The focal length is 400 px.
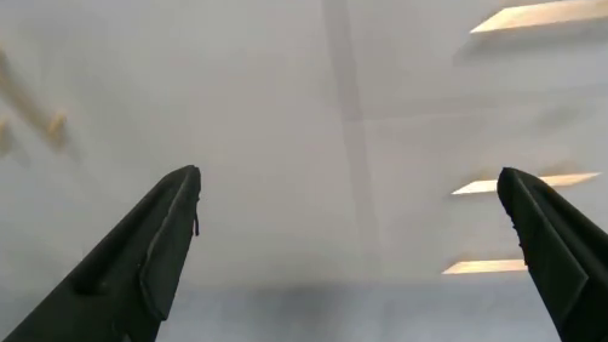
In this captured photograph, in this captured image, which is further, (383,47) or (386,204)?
(386,204)

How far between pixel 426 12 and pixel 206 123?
0.909 feet

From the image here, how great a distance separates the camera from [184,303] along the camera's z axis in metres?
0.94

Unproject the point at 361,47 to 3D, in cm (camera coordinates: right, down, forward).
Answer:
(5.8, -12.3, 39.8)

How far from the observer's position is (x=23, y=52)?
1.426 feet

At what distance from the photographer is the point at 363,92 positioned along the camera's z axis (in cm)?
43.8

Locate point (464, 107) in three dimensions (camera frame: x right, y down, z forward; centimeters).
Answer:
(18.1, -7.2, 44.0)

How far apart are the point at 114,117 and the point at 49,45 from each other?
0.326 ft

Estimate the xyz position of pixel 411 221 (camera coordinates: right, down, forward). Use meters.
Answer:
(0.167, 0.078, 0.607)

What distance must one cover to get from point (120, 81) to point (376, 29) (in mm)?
284

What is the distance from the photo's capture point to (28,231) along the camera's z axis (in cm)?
72.5

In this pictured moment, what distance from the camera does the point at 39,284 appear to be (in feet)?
2.96

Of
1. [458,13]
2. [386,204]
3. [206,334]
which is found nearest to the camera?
[458,13]

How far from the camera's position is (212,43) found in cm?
40.6

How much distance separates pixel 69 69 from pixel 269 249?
407mm

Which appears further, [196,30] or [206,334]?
[206,334]

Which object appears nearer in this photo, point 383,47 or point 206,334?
point 383,47

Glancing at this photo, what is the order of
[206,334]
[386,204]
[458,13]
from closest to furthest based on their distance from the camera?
1. [458,13]
2. [386,204]
3. [206,334]

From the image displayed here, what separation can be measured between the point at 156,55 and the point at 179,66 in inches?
0.96

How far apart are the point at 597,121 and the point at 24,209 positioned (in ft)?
2.76

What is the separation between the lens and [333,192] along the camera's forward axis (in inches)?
22.39

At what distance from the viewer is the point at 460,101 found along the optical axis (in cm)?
43.5

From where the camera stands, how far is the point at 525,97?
0.42m
